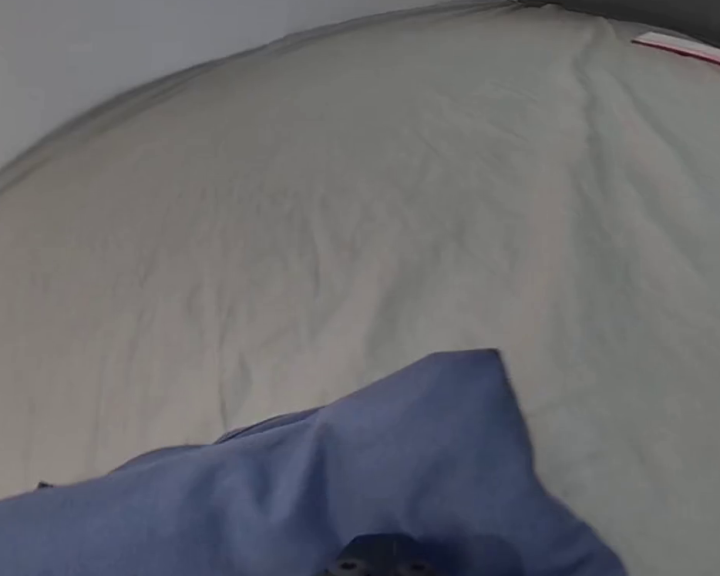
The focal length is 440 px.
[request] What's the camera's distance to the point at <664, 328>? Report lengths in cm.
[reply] 16.5cm
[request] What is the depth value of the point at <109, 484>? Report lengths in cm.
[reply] 13.2cm
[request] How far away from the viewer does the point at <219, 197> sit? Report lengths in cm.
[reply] 35.3cm
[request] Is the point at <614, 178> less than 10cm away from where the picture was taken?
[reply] no
